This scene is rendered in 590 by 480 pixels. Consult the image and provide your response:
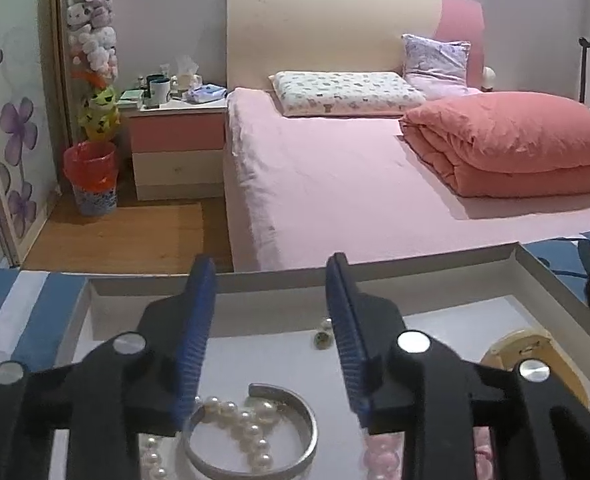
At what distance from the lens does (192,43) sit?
72.61 inches

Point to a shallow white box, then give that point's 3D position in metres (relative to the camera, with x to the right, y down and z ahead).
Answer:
(560, 305), at (0.196, 0.058, 0.257)

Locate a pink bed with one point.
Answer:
[373, 165]

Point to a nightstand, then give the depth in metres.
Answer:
(176, 145), 1.764 metres

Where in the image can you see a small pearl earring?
(325, 337)

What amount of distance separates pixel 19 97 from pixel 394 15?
1.877 meters

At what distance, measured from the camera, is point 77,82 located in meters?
1.725

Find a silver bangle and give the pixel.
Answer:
(293, 459)

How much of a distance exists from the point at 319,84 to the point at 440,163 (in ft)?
2.492

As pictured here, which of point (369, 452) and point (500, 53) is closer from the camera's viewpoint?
point (369, 452)

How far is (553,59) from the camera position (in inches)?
89.35

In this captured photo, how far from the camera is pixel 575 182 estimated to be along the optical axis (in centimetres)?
112.7

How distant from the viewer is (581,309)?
23.8 centimetres

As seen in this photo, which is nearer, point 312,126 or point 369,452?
point 369,452

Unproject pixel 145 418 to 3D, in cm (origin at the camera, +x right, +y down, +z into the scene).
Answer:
(-2.7, 3.4, 6.8)

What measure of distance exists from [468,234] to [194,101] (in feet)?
4.371

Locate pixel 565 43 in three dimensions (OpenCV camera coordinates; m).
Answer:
(1.992, -1.291, 2.231)

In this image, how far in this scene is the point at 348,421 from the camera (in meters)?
0.210

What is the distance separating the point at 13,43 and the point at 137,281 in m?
1.600

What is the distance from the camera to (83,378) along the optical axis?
6.7 centimetres

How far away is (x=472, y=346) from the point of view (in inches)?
10.08

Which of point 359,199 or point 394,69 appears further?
point 394,69
